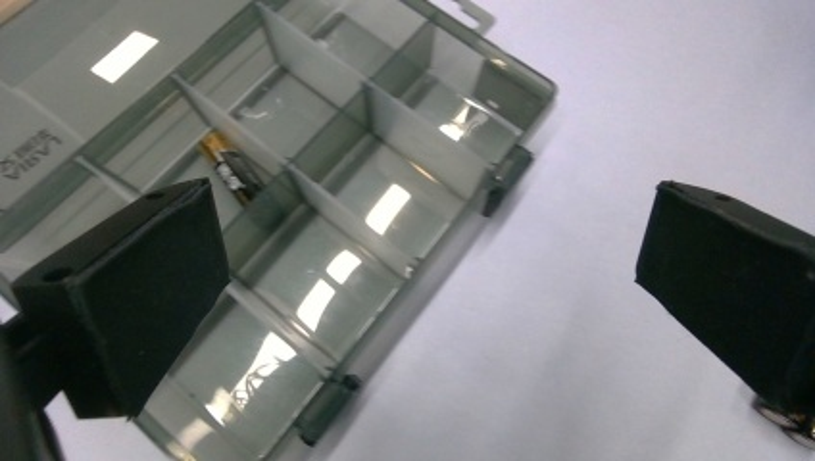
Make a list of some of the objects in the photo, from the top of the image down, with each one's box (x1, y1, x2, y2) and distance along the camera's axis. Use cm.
- clear plastic compartment box: [0, 0, 556, 459]; 19.1 cm
- black and gold battery: [198, 131, 263, 206]; 18.7 cm

